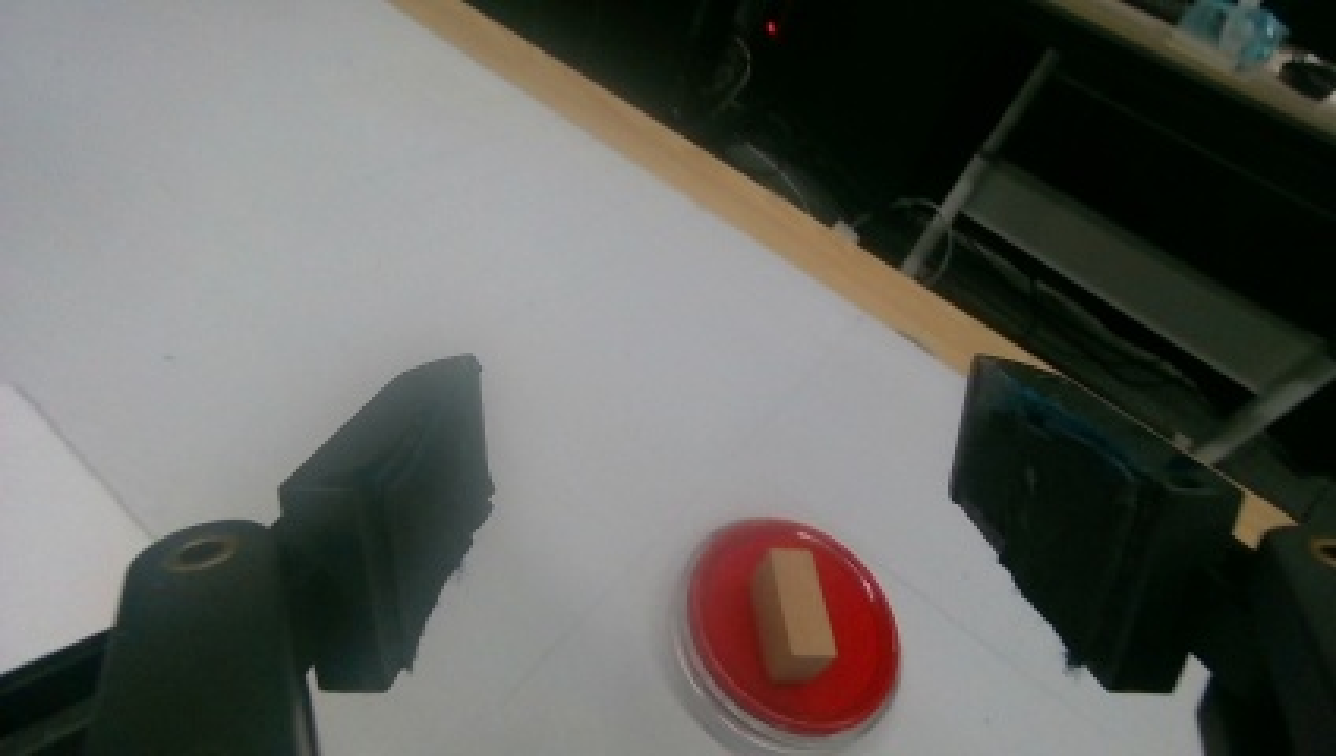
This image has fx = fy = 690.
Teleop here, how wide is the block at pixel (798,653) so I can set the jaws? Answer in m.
Around 0.022 m.
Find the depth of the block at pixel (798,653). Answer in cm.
Around 20.0 cm.
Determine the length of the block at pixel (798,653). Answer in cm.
Around 3.9 cm.
